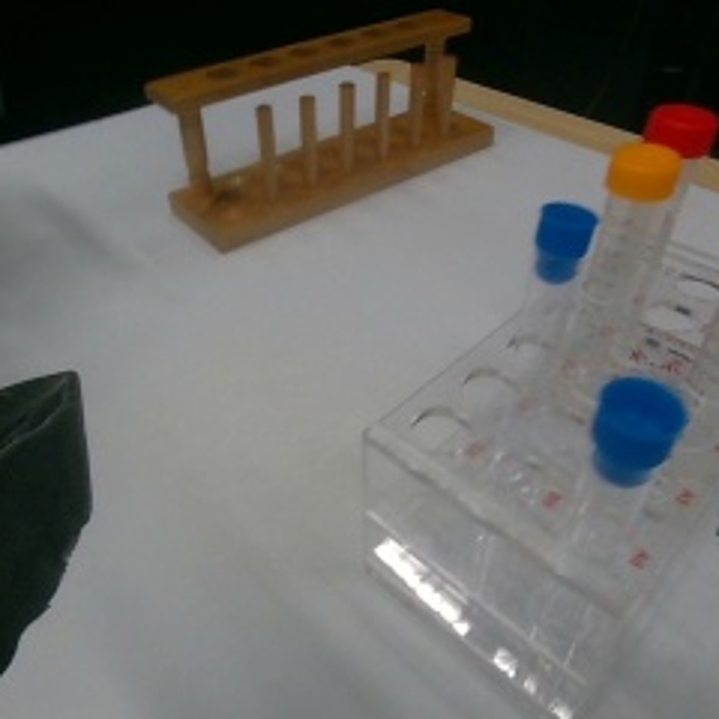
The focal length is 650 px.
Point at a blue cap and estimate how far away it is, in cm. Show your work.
Location: (639, 417)
Edges: (641, 378), (641, 483)
Span in pixels = 483 - 378 = 105 px
Physical span: about 2.1 cm
Distance from the camera = focal length * physical span / span in pixels = 650 * 2.1 / 105 = 13.0 cm
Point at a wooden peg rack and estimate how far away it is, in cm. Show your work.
Location: (244, 202)
Edges: (302, 42), (343, 201)
Span in pixels = sqrt((343 - 302)^2 + (201 - 42)^2) = 164 px
Physical span: about 10.6 cm
Distance from the camera = focal length * physical span / span in pixels = 650 * 10.6 / 164 = 42.0 cm
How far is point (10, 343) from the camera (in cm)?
33.4
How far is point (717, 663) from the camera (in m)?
0.204
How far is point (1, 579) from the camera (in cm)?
6.9
